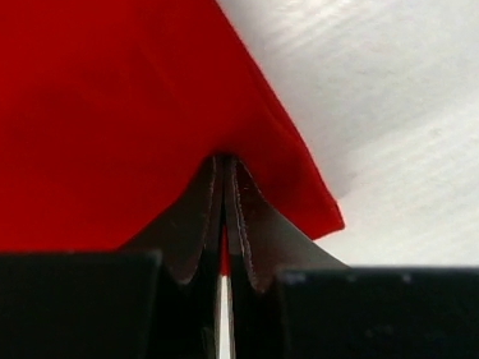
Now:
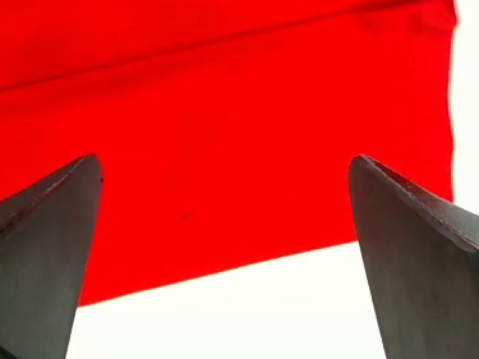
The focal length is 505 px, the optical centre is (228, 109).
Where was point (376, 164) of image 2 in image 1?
on the gripper
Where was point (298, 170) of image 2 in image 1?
hidden
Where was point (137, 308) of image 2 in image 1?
out of view
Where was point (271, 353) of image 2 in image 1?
out of view
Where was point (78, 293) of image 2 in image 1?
on the gripper
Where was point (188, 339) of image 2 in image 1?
out of view
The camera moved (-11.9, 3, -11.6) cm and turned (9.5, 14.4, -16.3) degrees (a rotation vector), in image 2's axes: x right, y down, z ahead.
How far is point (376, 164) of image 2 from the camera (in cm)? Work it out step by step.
In image 1: it moves with the camera, so can't triangulate
Depth ≈ 13.6 cm
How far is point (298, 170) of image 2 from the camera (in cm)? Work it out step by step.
In image 1: hidden, so can't triangulate
Depth ≈ 25.9 cm
